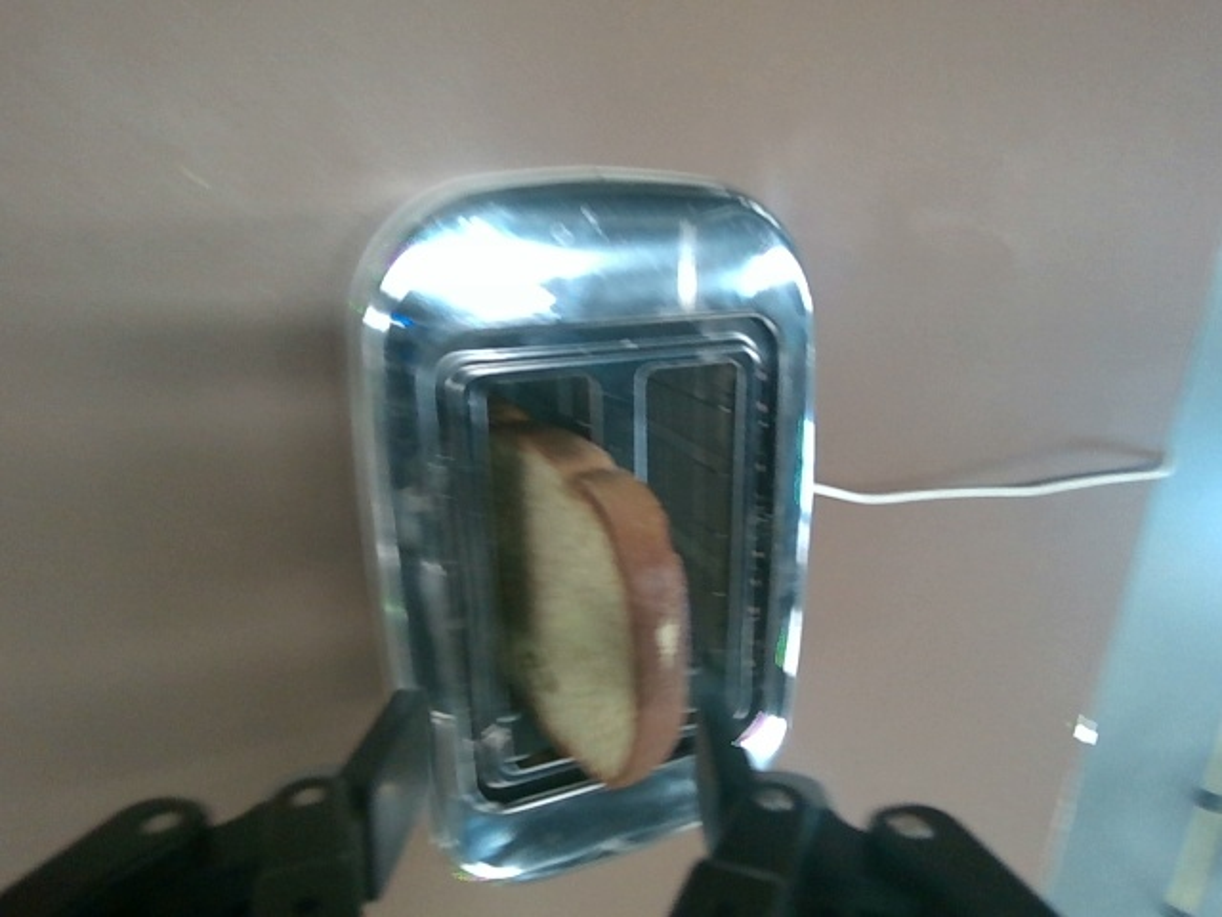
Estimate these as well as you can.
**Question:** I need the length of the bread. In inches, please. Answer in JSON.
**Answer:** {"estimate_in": 4.3}

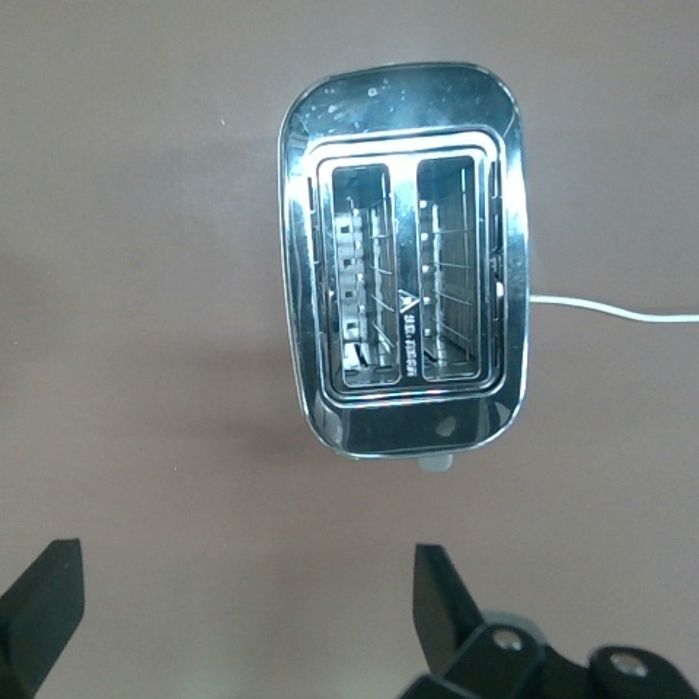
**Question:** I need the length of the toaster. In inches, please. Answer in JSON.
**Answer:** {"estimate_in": 9.8}

